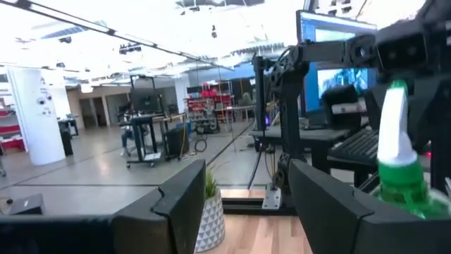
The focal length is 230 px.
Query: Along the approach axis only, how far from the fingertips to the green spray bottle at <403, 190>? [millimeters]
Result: 62
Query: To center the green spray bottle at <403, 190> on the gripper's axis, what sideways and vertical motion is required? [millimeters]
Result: 135 right, 56 down
